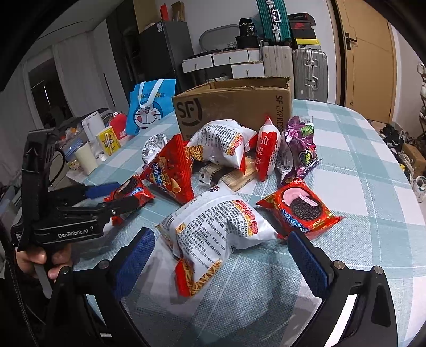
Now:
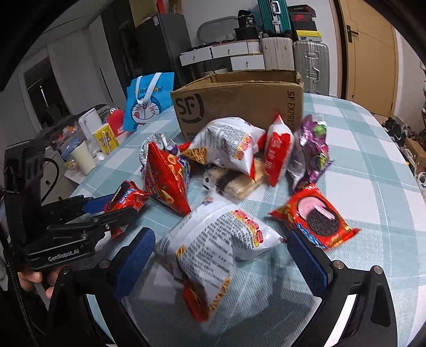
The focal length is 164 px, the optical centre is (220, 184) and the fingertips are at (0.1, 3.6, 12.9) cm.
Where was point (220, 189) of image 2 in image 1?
[214, 183]
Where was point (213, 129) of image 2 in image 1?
[209, 129]
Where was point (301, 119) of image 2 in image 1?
[288, 120]
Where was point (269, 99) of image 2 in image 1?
[260, 103]
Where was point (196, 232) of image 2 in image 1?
[197, 213]
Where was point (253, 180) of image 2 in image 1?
[244, 174]
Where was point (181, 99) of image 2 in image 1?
[181, 104]
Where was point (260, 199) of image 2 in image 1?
[251, 192]
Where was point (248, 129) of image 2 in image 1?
[240, 129]
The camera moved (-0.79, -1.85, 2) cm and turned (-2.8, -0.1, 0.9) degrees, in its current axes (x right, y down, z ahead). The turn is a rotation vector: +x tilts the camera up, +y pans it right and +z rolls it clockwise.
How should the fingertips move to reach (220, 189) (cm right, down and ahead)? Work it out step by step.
Match in image 1: (214, 183)
Lens distortion: small
Corrected for the turn = (214, 183) rotated by (2.8, 0.1, -0.9) degrees = (214, 175)
Disparity in y = 175 − 189 = -14 px
Pixels from centre = 175 − 184 = -9 px
Depth = (focal length × move down − pixels from centre × move ahead) ÷ disparity = (164 × (-1.85) − (-9) × 2) ÷ (-14) = (-303.4 − (-18)) ÷ (-14) = -285.4 ÷ (-14) = 20.4 cm
Right of the camera = (x − centre x) × depth ÷ focal length = (220 − 220) × 20.4 ÷ 164 = 0.0 cm
Down from the camera = (y − centre y) × depth ÷ focal length = (189 − 184) × 20.4 ÷ 164 = 0.6 cm
Offset = (right, down, depth) − fingertips = (0.0, 0.6, 20.4) − (0.1, 3.6, 12.9) = (-0.1, -3.0, 7.5) cm
If I closed now, would that point be between the fingertips? no
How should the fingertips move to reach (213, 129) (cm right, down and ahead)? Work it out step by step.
Match in image 1: (209, 129)
Lens distortion: small
Corrected for the turn = (209, 129) rotated by (2.8, 0.1, -0.9) degrees = (208, 120)
Disparity in y = 120 − 129 = -9 px, too small to triangulate
Depth ≈ 18.6 cm
Right of the camera ≈ -0.8 cm
Down from the camera ≈ -6.5 cm
Offset = (right, down, depth) − fingertips = (-0.8, -6.5, 18.6) − (0.1, 3.6, 12.9) = (-0.9, -10.1, 5.7) cm
If I closed now, would that point be between the fingertips? no
